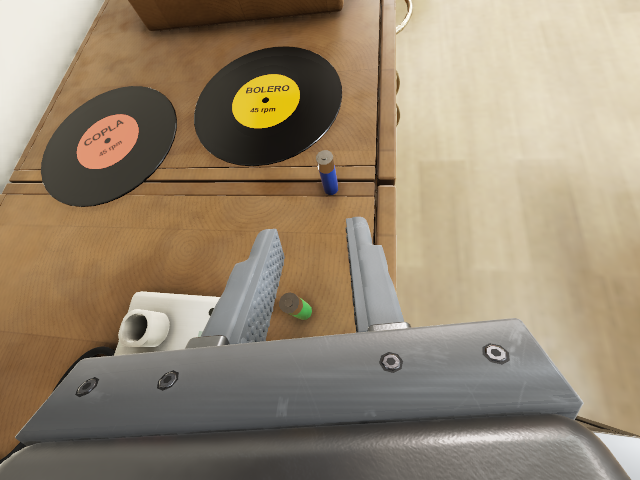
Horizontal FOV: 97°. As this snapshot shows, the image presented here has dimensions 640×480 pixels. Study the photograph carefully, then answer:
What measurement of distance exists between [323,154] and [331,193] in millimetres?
48

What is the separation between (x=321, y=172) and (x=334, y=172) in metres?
0.012

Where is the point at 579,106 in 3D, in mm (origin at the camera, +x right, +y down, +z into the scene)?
(1120, -576, 1222)

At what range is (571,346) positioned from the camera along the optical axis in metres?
0.921

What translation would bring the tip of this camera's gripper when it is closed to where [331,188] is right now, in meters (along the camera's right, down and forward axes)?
(0.014, -0.046, 0.103)

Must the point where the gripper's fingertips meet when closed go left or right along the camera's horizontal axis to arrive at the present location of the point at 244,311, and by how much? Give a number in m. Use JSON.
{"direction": "left", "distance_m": 0.023}

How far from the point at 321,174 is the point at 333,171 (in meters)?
0.010

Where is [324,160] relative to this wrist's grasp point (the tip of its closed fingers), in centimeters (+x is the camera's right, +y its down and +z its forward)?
(0.7, -6.3, 7.1)

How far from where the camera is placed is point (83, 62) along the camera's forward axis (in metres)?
0.406

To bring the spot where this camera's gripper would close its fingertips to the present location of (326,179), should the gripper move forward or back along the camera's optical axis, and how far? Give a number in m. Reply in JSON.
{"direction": "forward", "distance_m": 0.090}

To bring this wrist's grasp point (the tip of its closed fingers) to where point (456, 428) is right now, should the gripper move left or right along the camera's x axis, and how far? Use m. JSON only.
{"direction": "right", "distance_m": 0.026}

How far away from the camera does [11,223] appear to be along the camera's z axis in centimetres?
31.7

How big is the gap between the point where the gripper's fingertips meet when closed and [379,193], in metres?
0.132

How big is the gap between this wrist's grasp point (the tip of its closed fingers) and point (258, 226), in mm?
127

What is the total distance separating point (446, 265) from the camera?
107.1 centimetres

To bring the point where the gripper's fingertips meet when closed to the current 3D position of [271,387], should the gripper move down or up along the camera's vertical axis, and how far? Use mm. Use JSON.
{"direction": "down", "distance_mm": 31}

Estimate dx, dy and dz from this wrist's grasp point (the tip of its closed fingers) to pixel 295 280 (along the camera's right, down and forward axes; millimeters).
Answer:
(-18, 36, 90)

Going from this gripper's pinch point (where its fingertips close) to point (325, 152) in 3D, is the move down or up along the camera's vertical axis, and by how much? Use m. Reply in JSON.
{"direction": "up", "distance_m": 0.070}

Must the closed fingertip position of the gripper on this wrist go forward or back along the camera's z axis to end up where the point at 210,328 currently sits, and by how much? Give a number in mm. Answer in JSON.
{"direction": "back", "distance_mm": 60}

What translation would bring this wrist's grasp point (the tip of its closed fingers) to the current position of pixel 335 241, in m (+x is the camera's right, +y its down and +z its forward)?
(0.017, 0.002, 0.097)
